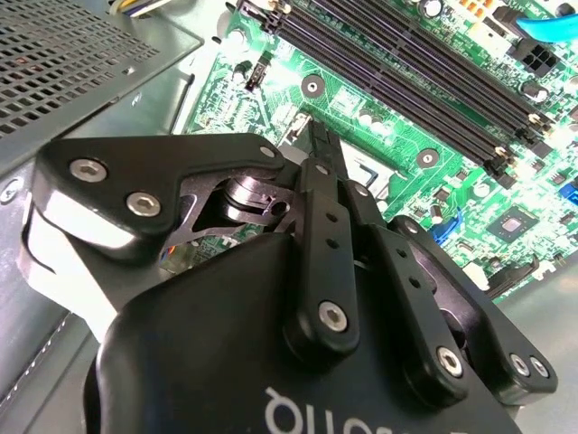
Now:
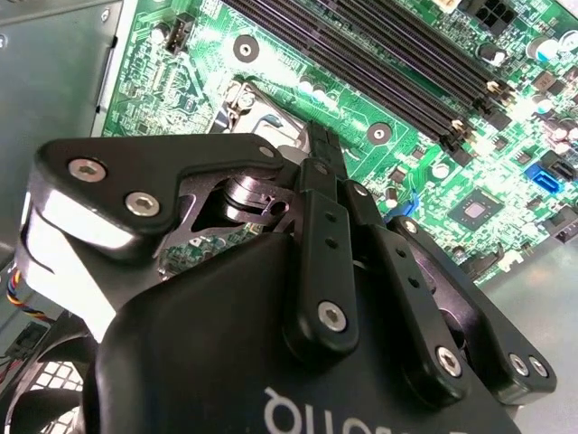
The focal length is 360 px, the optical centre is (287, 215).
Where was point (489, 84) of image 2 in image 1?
[531, 116]
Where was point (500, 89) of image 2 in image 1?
[541, 121]
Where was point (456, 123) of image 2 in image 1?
[499, 150]
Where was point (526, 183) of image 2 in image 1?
[560, 201]
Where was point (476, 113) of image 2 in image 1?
[517, 141]
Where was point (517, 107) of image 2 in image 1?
[555, 135]
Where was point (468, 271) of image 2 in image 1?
[504, 280]
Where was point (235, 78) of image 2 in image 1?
[300, 110]
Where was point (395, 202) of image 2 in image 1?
[440, 219]
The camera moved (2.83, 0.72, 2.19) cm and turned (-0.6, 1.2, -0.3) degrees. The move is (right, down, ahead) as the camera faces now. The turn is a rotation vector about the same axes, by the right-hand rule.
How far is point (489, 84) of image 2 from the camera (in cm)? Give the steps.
In image 1: (531, 116)
Lens distortion: small
With the camera's turn undone = (531, 116) rotated by (0.6, -1.2, 0.3) degrees = (521, 115)
Disparity in x = 521 − 489 = 32 px
Pixels from centre = 521 − 287 = 234 px
Depth = (focal length × move right − pixels from centre × move ahead) / disparity = (360 × 2.83 − 234 × 2.19) / 32 = (1018.8 − 512.46) / 32 = 506.34 / 32 = 15.8 cm
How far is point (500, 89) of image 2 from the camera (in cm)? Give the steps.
In image 1: (541, 121)
Lens distortion: small
With the camera's turn undone = (541, 121) rotated by (0.6, -1.2, 0.3) degrees = (531, 120)
Disparity in x = 531 − 500 = 31 px
Pixels from centre = 531 − 287 = 244 px
Depth = (focal length × move right − pixels from centre × move ahead) / disparity = (360 × 2.83 − 244 × 2.19) / 31 = (1018.8 − 534.36) / 31 = 484.44 / 31 = 15.6 cm
